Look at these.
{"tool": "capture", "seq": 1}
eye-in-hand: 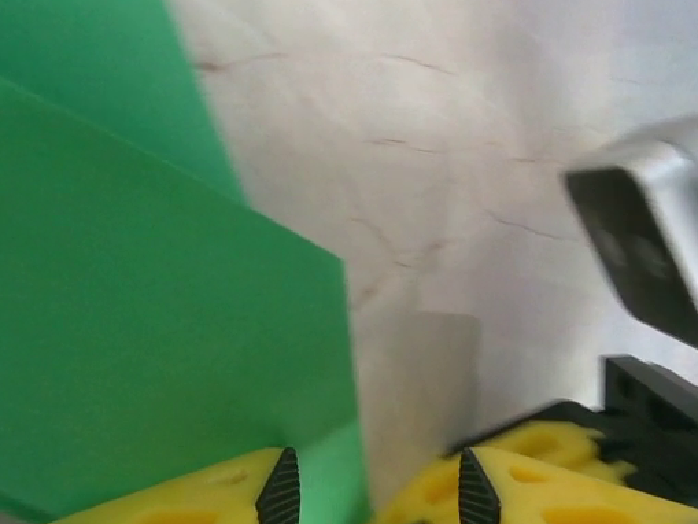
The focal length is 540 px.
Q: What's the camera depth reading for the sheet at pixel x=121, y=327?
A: approximately 7.9cm
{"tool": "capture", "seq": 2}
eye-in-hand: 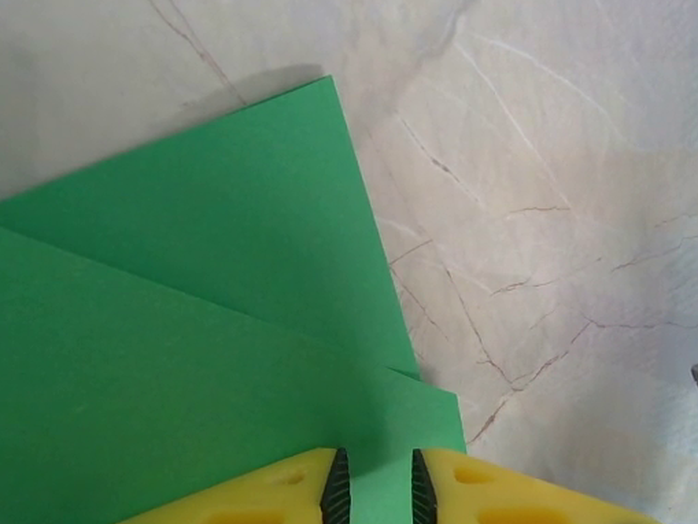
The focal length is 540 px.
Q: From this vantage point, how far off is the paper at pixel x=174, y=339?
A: approximately 7.0cm
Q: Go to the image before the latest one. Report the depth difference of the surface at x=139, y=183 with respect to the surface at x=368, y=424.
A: approximately -4.3cm
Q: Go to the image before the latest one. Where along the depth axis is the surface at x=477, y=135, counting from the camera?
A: approximately 13.3cm
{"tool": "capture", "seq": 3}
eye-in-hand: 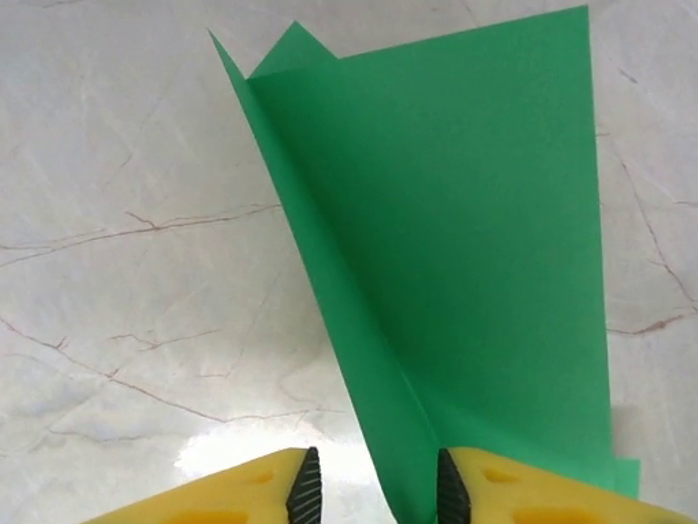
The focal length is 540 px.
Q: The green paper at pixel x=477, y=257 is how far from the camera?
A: approximately 12.9cm
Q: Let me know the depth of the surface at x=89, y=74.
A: approximately 12.7cm
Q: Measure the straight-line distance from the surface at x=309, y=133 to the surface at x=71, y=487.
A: approximately 10.9cm
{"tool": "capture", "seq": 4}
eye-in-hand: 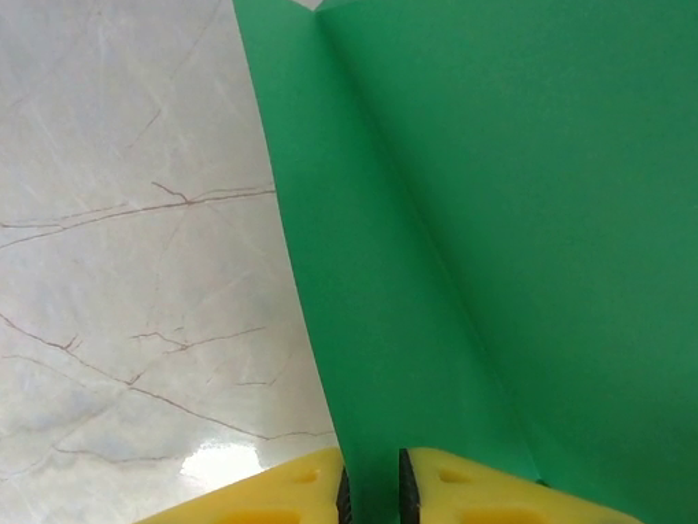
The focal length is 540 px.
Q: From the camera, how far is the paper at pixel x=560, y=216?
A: approximately 8.7cm
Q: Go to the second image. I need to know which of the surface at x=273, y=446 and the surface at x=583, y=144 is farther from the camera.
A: the surface at x=583, y=144
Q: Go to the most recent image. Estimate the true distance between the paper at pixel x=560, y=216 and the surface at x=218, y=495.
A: approximately 6.7cm
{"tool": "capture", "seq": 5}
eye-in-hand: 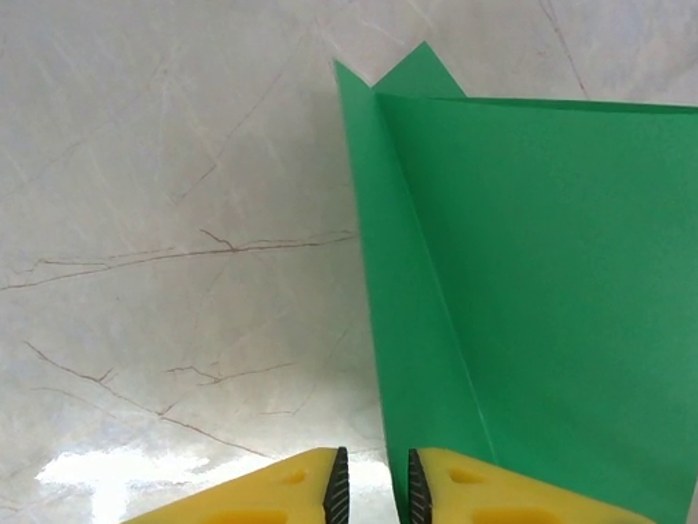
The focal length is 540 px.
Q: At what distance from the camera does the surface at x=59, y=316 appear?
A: approximately 11.2cm
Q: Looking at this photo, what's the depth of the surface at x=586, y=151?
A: approximately 8.1cm
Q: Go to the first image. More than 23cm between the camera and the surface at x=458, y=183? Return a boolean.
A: false
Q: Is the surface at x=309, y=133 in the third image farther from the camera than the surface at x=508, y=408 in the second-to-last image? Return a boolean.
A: true
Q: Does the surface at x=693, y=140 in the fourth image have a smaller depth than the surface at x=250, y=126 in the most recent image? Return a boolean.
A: true
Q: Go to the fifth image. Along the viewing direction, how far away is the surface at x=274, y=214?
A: approximately 11.7cm
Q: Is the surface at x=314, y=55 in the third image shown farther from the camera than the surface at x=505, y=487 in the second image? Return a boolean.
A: true
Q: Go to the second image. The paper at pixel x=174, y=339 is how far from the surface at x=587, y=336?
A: approximately 11.7cm
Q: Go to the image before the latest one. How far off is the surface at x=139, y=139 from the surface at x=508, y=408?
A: approximately 8.9cm
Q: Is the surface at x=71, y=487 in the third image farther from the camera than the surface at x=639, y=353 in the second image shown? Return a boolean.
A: false
